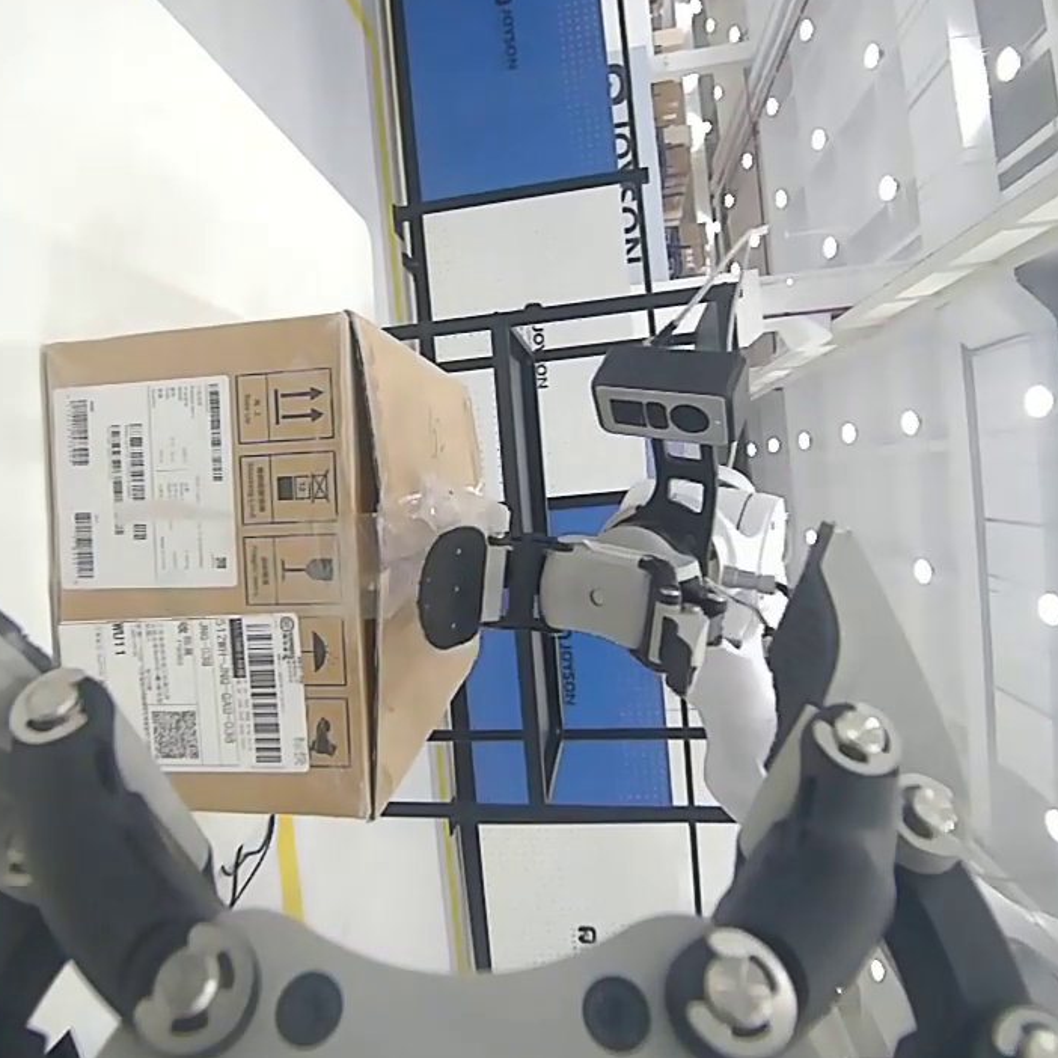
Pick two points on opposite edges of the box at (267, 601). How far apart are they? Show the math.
Real span ≈ 23.0 cm
Opposite edges: (257, 323), (276, 811)
Span in the image = √((276 − 257)² + (811 − 323)²) = 488 px
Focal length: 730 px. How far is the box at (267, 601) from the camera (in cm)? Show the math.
Distance from the camera = focal length × real span ÷ span in the image = 730 × 23.0 ÷ 488 = 34.4 cm
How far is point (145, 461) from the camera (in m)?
0.348
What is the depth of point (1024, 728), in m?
4.339
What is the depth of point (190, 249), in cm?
50.0
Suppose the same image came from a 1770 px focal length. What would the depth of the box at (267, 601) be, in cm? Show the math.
Distance from the camera = focal length × real span ÷ span in the image = 1770 × 23.0 ÷ 488 = 83.4 cm
